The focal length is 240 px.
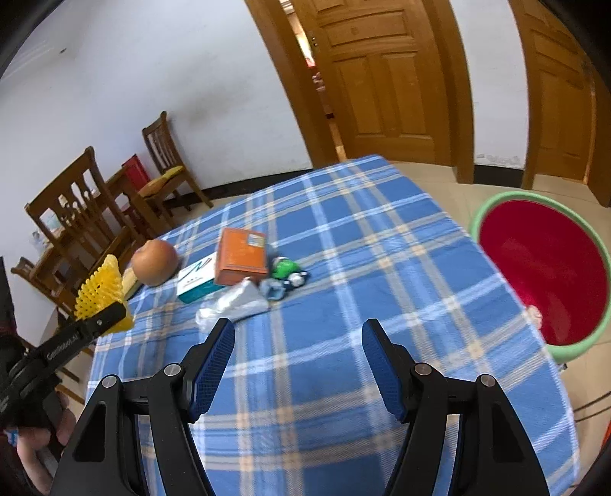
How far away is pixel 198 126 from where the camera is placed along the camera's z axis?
4.521 ft

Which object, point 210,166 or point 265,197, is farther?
point 210,166

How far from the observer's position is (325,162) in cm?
135.5

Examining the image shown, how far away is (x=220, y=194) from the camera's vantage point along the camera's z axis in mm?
1861

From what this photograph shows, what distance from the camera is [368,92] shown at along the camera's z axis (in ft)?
3.765

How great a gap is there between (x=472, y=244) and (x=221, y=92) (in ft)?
5.092

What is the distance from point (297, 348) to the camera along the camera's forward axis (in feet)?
0.615

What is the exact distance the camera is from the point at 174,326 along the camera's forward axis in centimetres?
24.8

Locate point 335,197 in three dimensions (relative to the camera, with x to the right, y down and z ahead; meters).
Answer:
(0.050, -0.091, 0.325)

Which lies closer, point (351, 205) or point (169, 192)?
point (351, 205)

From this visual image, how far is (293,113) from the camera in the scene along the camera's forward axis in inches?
44.95

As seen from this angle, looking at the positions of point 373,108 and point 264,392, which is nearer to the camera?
point 264,392

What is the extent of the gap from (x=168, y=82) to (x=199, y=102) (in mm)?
328

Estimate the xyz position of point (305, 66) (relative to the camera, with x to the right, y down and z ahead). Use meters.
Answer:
(0.031, -1.138, 1.036)

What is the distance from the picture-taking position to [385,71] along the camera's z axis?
38.44 inches

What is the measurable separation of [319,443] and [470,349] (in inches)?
5.08

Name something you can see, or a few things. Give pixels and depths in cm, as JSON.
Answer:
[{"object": "teal-and-white box", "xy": [196, 280], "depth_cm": 26.7}, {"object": "wrapper", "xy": [233, 307], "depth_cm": 21.0}]

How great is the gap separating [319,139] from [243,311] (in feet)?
4.279
